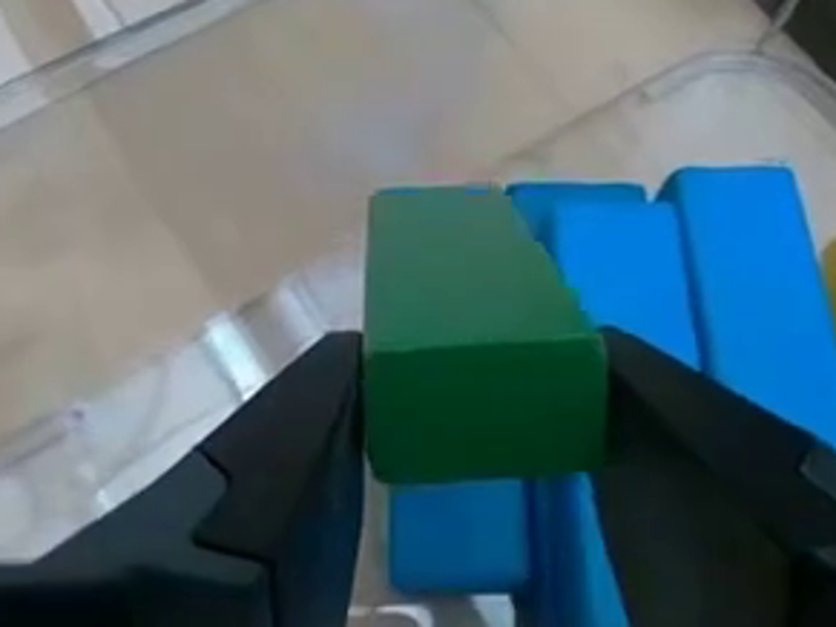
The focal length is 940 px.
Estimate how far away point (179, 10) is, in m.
0.230
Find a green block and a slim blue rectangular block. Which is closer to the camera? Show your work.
Green block: at (484, 381), depth ≈ 9.1 cm
Slim blue rectangular block: at (759, 291), depth ≈ 16.9 cm
Comparison: 9.1 < 16.9
Answer: green block
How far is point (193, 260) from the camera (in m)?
0.201
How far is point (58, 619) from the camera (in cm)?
3.6
